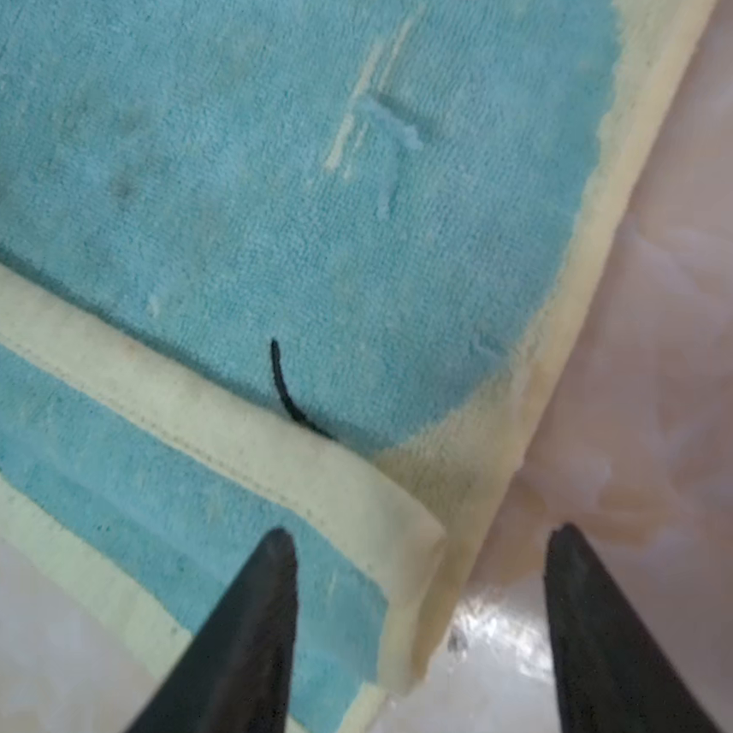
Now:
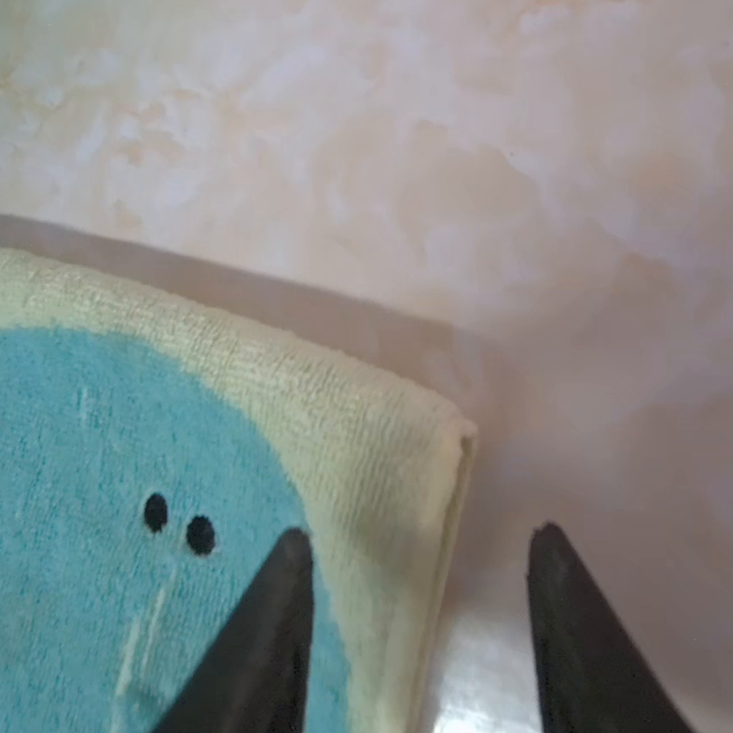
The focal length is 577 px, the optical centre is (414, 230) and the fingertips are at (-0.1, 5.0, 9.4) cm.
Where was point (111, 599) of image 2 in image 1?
[353, 25]
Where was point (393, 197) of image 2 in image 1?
out of view
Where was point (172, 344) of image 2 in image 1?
out of view
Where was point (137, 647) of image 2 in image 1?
[378, 63]
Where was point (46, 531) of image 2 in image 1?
out of view
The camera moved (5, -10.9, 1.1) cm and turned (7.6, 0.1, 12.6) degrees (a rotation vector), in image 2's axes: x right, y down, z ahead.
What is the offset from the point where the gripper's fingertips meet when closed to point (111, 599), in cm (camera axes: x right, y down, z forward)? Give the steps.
In image 1: (353, 25)
Lens distortion: small
Corrected for the turn = (353, 25) rotated by (-7.6, -0.1, -12.6) degrees = (321, 125)
Disparity in y = 125 − 599 = -474 px
Pixels from centre = 125 − 230 = -105 px
Depth = (focal length × move down − pixels from centre × move ahead) / disparity = (577 × (-10.9) − (-105) × 1.1) / (-474) = (-6289.3 − (-115.5)) / (-474) = -6173.8 / (-474) = 13.0 cm
Right of the camera ≈ -6.9 cm
Down from the camera ≈ 7.8 cm
From the fingertips = (right, down, depth) − fingertips = (-6.9, 7.8, 13.0) − (-0.1, 5.0, 9.4) = (-6.8, 2.8, 3.6) cm
Between the fingers? no
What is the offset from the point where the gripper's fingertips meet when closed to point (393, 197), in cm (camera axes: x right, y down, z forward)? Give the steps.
In image 1: out of view, so can't triangulate
Depth ≈ 14.2 cm
Right of the camera = (x − centre x) × depth / focal length = (393 − 414) × 14.2 / 577 = -0.5 cm
Down from the camera = (y − centre y) × depth / focal length = (197 − 230) × 14.2 / 577 = -0.8 cm
From the fingertips = (right, down, depth) − fingertips = (-0.5, -0.8, 14.2) − (-0.1, 5.0, 9.4) = (-0.4, -5.8, 4.8) cm
Between the fingers? no
